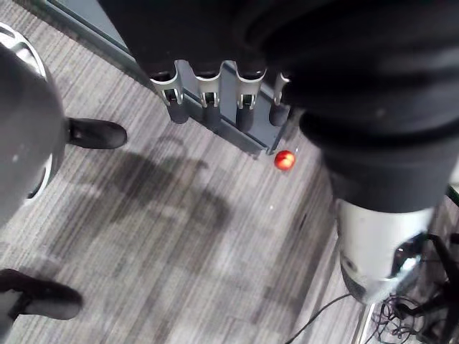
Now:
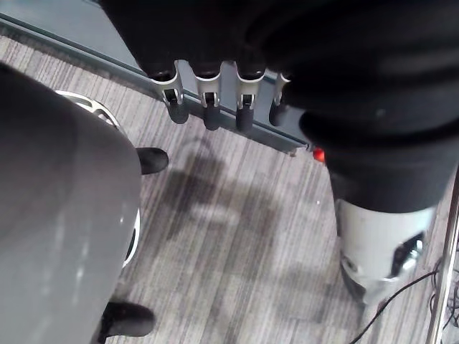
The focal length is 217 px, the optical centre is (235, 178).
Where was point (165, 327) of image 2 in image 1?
[93, 313]
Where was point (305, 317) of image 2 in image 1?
[242, 316]
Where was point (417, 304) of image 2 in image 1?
[347, 315]
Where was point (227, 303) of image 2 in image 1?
[165, 295]
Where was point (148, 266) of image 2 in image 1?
[84, 246]
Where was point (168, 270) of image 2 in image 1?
[106, 253]
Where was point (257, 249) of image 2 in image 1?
[206, 244]
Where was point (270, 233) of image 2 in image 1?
[221, 230]
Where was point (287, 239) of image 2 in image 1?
[236, 238]
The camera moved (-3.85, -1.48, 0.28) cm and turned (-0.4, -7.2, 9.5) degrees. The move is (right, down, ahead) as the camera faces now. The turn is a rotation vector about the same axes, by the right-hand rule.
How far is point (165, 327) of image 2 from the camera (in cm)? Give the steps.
Same point in image 1: (93, 313)
Lens distortion: small
With the camera's turn undone = (93, 313) rotated by (0.4, 7.2, -9.5) degrees = (151, 320)
Disparity in x = 151 - 165 = -14 px
Pixels from centre = 151 - 235 = -84 px
Depth = (focal length * move right - pixels from centre * move ahead) / disparity = (217 * (-3.85) - (-84) * 0.28) / (-14) = (-835.45 - (-23.52)) / (-14) = -811.93 / (-14) = 58.0 cm
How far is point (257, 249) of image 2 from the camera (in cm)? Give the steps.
Same point in image 1: (206, 244)
Lens distortion: small
With the camera's turn undone = (206, 244) rotated by (0.4, 7.2, -9.5) degrees = (244, 244)
Disparity in x = 244 - 257 = -13 px
Pixels from centre = 244 - 235 = 9 px
Depth = (focal length * move right - pixels from centre * move ahead) / disparity = (217 * (-3.85) - 9 * 0.28) / (-13) = (-835.45 - 2.52) / (-13) = -837.97 / (-13) = 64.5 cm
